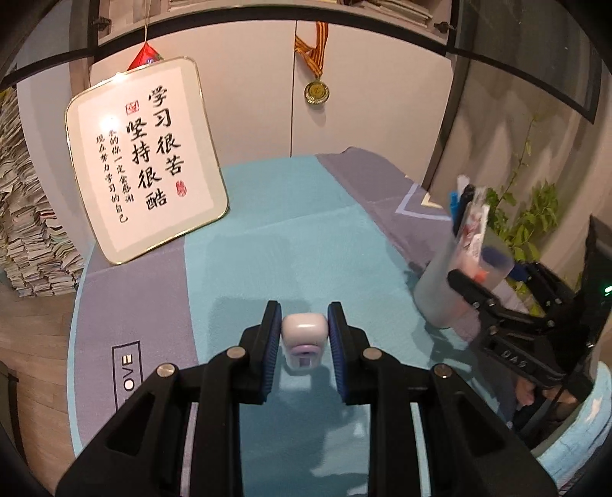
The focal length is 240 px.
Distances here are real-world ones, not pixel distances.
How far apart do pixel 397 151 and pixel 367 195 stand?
1.530 feet

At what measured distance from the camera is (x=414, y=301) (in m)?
0.236

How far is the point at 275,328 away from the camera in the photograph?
0.102 meters

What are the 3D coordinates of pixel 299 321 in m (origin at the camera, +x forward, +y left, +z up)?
(0.113, 0.004, -0.036)

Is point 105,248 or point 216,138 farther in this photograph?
point 216,138

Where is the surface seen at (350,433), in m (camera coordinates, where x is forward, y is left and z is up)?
(0.143, -0.035, -0.148)

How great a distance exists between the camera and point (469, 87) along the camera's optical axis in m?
0.525

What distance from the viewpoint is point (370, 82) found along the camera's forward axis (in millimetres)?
508

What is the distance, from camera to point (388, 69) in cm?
48.2

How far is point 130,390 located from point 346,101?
2.363 ft

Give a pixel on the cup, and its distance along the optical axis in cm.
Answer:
(440,298), 19.7 cm

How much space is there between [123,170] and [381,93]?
2.125 feet

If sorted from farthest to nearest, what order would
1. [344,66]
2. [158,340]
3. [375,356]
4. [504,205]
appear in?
[504,205] > [344,66] > [158,340] > [375,356]

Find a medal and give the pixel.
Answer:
[316, 91]

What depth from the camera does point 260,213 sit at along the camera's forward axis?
31.8 cm

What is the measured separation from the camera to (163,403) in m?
0.049

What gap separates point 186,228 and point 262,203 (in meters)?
0.115

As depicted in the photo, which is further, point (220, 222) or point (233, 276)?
point (220, 222)

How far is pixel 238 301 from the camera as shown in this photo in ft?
0.740

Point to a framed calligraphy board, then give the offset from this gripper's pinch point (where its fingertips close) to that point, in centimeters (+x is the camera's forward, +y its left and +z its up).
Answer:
[145, 161], offset (9.3, 19.8, 14.4)
